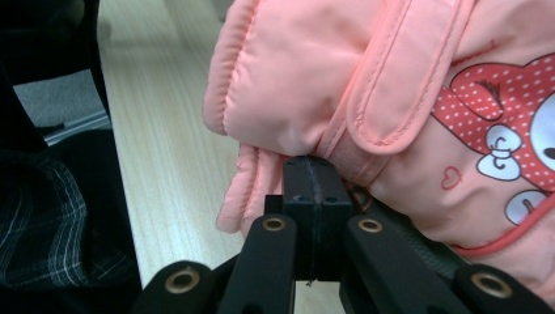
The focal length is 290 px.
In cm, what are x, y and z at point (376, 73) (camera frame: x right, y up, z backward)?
(3.0, 2.5, -8.5)

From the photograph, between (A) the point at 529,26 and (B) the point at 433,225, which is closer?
(A) the point at 529,26

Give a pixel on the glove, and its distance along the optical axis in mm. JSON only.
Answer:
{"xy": [295, 85], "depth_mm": 90}

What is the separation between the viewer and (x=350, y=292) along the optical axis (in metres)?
0.071

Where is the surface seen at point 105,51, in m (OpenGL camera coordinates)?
(-0.165, 0.101, -0.271)

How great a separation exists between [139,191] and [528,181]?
0.618 feet

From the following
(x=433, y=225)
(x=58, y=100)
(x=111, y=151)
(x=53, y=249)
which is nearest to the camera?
(x=433, y=225)

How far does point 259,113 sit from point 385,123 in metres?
0.040

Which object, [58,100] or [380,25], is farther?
[58,100]

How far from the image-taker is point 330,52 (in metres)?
0.088

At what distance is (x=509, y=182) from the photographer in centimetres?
8.8

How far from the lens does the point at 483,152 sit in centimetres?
8.8

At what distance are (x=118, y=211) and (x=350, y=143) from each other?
0.254 m

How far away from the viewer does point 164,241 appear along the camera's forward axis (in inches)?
6.25

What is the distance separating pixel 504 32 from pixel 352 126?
0.160ft

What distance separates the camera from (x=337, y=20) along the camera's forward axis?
8.7cm

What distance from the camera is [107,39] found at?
28.2cm

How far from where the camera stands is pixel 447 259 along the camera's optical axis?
110 mm
